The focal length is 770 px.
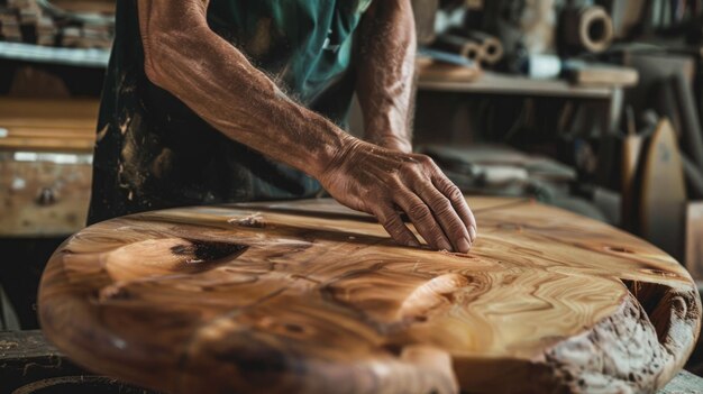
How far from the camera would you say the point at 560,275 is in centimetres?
112

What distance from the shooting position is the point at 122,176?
1741mm

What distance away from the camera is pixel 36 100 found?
10.5 feet

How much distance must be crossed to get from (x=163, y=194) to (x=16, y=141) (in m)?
1.29

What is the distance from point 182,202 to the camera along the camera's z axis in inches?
67.6

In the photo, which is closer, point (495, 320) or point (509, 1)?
point (495, 320)

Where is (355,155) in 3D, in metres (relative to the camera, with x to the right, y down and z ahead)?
(0.01, -0.07, 1.29)

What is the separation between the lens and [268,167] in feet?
5.79

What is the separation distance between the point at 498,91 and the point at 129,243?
9.86ft

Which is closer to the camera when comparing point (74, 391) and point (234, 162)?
point (74, 391)

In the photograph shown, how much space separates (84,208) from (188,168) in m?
1.33

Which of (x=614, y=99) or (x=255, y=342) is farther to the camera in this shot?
(x=614, y=99)

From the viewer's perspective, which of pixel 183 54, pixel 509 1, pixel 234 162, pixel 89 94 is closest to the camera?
pixel 183 54

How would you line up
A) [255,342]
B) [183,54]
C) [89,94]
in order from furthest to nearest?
[89,94]
[183,54]
[255,342]

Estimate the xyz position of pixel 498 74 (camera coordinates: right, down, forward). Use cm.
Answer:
(74, -62, 387)

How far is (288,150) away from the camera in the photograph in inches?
51.8

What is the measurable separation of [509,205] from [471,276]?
77 centimetres

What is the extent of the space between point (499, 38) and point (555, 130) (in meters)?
0.81

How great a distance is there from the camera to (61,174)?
2.83 metres

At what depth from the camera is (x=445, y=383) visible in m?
0.76

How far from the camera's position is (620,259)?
1.29 meters

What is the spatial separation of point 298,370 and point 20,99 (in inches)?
113

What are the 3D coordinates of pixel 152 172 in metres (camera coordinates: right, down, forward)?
(-0.44, -0.06, 1.72)
